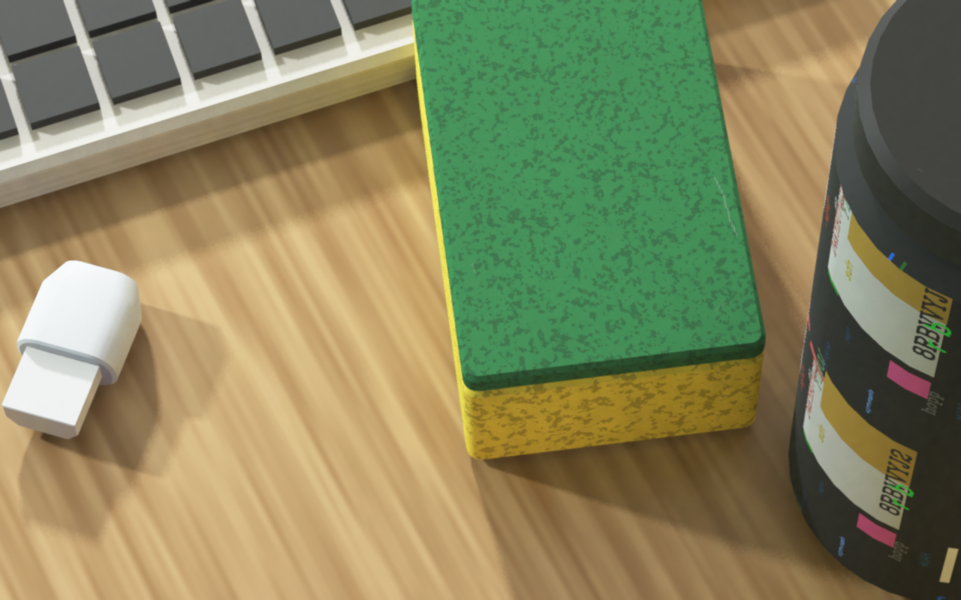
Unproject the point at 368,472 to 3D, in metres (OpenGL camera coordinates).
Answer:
(-0.024, -0.037, -0.680)

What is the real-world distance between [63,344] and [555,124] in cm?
11.6

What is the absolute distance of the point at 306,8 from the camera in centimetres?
71.7

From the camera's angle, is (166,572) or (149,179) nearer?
(166,572)

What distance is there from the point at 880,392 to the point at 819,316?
21 millimetres

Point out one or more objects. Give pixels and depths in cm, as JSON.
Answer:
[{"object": "sponge", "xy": [586, 222], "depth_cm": 66.2}]

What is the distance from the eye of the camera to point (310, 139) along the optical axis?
72.0 centimetres

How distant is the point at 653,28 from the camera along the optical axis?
68.5cm

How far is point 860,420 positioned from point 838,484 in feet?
0.107

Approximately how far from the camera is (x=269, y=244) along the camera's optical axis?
0.707 meters

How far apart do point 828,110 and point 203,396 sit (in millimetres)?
157

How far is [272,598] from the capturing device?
2.187ft

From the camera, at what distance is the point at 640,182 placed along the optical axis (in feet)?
2.188

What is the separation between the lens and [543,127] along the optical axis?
2.210ft

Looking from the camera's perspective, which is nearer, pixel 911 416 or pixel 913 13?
pixel 913 13

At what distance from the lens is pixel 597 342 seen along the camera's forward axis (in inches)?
25.55

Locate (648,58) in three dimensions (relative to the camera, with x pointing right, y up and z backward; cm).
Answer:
(3.6, 5.2, -68.1)
